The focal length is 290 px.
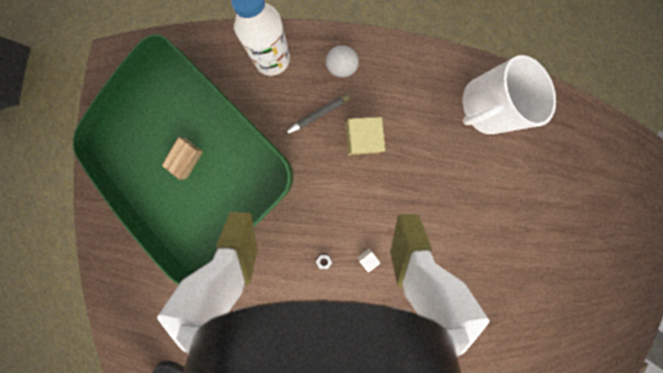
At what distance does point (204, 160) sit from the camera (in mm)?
384

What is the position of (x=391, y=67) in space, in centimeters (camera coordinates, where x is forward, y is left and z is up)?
(39.2, -8.8, 17.4)

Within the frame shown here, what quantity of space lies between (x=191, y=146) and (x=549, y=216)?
1.955 feet

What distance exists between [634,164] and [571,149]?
0.289 m

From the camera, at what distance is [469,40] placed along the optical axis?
52.53 inches

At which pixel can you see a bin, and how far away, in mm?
(143, 139), 377 mm

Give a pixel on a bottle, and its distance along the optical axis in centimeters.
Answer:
[260, 30], 25.9 centimeters

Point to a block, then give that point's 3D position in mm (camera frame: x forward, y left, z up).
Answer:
(365, 135), at (353, -42, 63)

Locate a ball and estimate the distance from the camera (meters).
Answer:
(342, 61), 0.347 meters

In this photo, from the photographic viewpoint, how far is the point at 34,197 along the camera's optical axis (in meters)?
1.250

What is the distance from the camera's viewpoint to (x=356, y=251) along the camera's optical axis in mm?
404

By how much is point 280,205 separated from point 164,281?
0.233m

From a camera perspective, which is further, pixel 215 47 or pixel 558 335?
pixel 558 335

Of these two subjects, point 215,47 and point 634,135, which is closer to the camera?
point 215,47

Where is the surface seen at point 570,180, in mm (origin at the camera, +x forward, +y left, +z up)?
(417, -452, 20)

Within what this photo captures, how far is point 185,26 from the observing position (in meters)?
0.373

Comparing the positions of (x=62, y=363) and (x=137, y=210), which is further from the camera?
(x=62, y=363)

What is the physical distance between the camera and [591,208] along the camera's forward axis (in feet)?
1.389

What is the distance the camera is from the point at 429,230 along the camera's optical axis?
0.407 metres

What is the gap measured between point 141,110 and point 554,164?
0.703m

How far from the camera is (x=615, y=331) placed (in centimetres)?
45.5

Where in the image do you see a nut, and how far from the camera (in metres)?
(320,264), 0.395 metres

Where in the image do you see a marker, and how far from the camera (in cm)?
(319, 113), 38.0 cm
